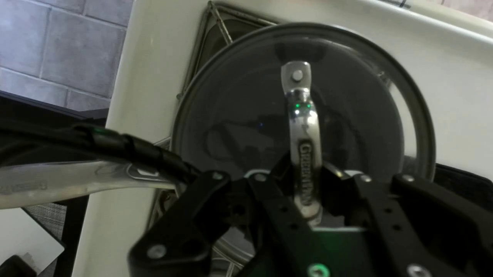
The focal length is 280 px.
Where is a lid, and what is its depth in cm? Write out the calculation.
Pixel: (230, 139)
Opposite edges: (181, 100), (424, 102)
Size in the image = √((424 − 181)² + (102 − 100)²) = 243 px
Physical size ≈ 16.1 cm
Distance = focal length × physical size / size in the image = 280 × 16.1 / 243 = 18.6 cm
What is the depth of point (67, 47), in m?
1.17
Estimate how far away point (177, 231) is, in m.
0.09
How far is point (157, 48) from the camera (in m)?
0.31
